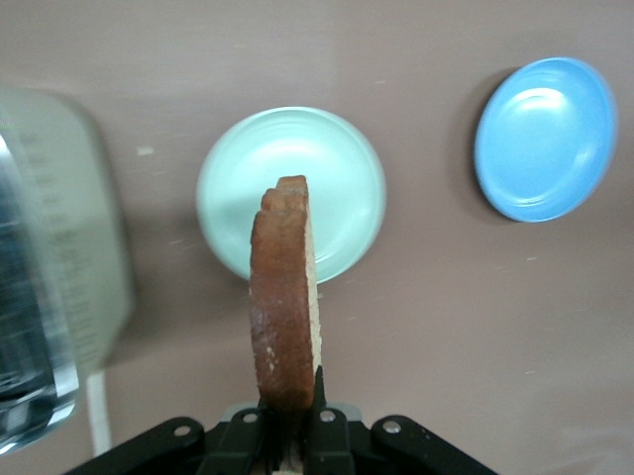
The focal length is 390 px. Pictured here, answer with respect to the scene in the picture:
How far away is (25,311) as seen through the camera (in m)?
0.238

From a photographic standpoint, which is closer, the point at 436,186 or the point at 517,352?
the point at 436,186

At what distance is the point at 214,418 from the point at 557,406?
55.1 cm

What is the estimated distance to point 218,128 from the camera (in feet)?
1.321

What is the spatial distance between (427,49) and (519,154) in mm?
176

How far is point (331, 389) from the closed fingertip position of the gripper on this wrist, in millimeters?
384

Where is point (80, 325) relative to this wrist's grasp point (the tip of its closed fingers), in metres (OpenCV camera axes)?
(-0.161, -0.002, 0.109)

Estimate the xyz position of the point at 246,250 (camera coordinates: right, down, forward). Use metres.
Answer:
(-0.083, 0.010, 0.433)

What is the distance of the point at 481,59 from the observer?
1.469 feet

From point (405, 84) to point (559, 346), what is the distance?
0.473 metres

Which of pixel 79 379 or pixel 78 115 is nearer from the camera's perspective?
pixel 79 379

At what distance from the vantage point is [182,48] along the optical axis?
0.376 meters

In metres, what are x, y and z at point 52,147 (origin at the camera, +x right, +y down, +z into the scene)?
(-0.187, -0.066, 0.265)

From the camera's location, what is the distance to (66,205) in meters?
0.273

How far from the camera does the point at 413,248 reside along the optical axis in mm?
494

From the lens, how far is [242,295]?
1.501 feet

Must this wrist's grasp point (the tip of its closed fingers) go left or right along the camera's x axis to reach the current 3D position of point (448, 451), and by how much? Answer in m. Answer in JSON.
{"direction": "right", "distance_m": 0.044}

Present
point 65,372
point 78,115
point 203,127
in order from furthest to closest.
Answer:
point 203,127 → point 78,115 → point 65,372

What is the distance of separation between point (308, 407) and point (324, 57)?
0.379 metres

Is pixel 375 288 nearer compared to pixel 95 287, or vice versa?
pixel 95 287

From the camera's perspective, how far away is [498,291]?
543mm

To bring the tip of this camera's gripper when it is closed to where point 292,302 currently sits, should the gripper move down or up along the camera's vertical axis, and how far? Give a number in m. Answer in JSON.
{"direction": "up", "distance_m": 0.044}

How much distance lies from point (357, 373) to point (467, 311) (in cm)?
17.8

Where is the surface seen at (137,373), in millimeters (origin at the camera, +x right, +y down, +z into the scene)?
(-217, 157, 452)

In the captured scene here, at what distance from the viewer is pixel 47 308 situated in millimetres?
242

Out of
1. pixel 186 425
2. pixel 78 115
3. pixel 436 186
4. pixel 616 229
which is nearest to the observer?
pixel 186 425

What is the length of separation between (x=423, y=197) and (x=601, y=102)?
25.3cm
